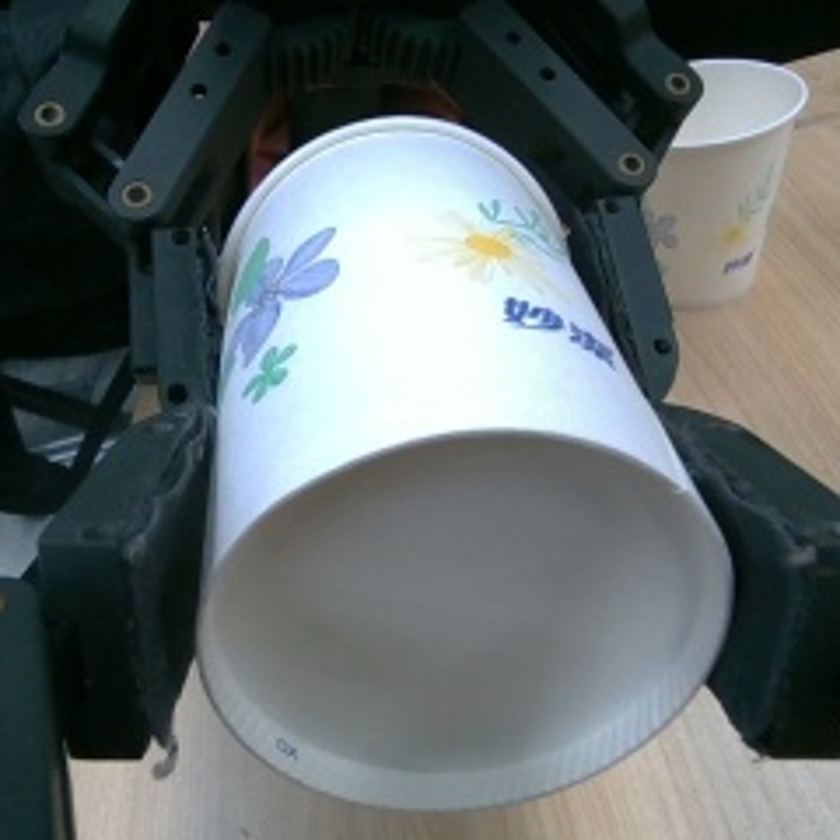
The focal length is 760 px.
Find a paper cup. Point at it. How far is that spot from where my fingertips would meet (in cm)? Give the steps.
Where the fingertips would meet: pixel (425, 464), depth ≈ 11.2 cm
Paper cup: pixel (463, 624), depth ≈ 7.6 cm
Forward = object depth − fingertip depth = 7.6 − 11.2 = -3.6 cm
Right of the fingertips ≈ 0.1 cm
Down from the fingertips ≈ 1.4 cm
Straight-line distance = √(forward² + right² + down²) = √((-3.6)² + 0.1² + 1.4²) = 3.9 cm
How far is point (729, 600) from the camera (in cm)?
7.5
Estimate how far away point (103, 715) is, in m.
0.071
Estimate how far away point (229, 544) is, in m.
0.070
